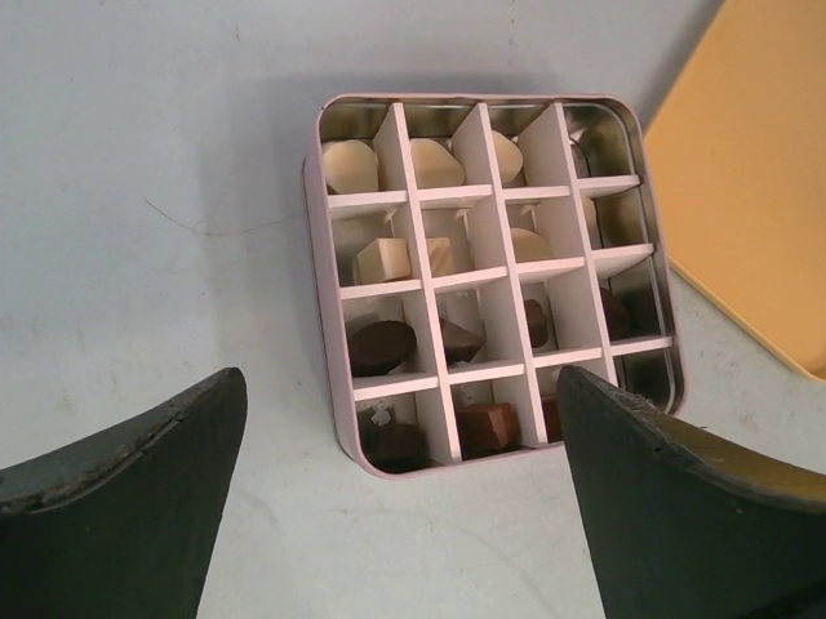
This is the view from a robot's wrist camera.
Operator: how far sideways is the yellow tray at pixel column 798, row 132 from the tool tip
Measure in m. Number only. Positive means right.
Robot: 0.298
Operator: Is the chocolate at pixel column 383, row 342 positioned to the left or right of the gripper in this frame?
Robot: left
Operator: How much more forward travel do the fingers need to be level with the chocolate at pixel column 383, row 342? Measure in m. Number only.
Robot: 0.086
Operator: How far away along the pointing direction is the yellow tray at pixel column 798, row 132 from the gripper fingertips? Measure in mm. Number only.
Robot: 286
